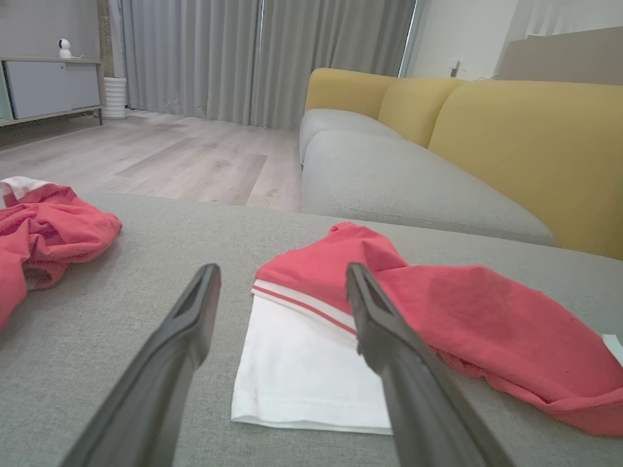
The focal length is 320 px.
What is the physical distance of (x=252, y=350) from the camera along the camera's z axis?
0.240 metres

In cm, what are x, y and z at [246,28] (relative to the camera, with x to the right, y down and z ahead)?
(-66.9, -210.8, 324.6)

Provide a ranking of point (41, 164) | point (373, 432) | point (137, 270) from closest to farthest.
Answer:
point (373, 432) < point (137, 270) < point (41, 164)

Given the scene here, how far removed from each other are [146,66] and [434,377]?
4197 mm

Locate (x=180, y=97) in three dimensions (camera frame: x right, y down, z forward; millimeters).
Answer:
(-1478, -1535, 3489)

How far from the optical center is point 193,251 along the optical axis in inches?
13.55

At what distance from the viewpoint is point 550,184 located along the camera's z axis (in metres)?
0.863

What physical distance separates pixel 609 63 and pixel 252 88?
307.0 cm

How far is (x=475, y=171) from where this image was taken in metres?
1.214

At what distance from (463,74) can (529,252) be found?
6.484ft

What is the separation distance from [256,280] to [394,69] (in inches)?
147.28

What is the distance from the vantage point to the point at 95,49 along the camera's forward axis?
2742 millimetres

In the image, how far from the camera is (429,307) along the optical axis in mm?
257

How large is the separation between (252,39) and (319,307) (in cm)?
370.8

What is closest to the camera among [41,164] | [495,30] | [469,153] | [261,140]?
[469,153]

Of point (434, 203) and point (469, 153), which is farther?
point (469, 153)

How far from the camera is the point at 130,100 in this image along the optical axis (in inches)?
136.69

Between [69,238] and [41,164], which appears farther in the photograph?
[41,164]

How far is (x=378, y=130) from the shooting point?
179.0 centimetres

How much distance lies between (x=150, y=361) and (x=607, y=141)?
98.3 cm

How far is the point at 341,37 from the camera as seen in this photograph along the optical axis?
3323 mm

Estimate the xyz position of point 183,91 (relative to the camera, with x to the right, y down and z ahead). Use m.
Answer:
(-1.431, -1.590, 3.469)

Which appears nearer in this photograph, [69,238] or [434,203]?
[69,238]
